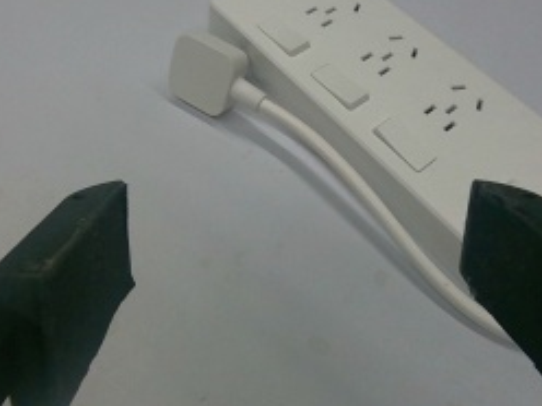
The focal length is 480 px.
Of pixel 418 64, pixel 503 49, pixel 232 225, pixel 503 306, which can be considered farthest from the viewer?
pixel 503 49

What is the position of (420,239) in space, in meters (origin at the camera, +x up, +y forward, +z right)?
(-0.016, 0.218, 0.067)

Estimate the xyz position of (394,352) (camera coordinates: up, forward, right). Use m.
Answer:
(-0.062, 0.202, 0.051)

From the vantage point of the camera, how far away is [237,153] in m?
0.242

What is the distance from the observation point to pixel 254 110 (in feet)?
0.771

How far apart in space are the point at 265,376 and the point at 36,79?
7.79 inches

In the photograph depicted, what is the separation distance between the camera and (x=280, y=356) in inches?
7.76

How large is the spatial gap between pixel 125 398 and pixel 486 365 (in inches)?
5.80

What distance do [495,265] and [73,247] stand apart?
7.4 centimetres

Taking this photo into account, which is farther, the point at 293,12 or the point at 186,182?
the point at 293,12

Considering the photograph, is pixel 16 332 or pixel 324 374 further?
pixel 324 374

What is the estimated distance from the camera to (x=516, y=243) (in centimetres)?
8.4

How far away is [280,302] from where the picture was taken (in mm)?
208

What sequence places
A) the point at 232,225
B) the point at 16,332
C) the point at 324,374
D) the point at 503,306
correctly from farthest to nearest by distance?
1. the point at 232,225
2. the point at 324,374
3. the point at 503,306
4. the point at 16,332

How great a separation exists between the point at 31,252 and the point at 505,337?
0.644 ft

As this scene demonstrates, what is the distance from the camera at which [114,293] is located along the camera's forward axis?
0.288 ft

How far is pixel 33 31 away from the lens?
27.1 centimetres

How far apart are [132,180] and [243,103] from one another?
6.7 cm

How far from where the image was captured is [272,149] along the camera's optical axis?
0.245 m

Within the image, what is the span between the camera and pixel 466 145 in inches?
8.83

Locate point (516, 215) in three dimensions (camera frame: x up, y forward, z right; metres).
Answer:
(-0.002, 0.084, 0.043)

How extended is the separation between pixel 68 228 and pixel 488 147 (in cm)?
20.2
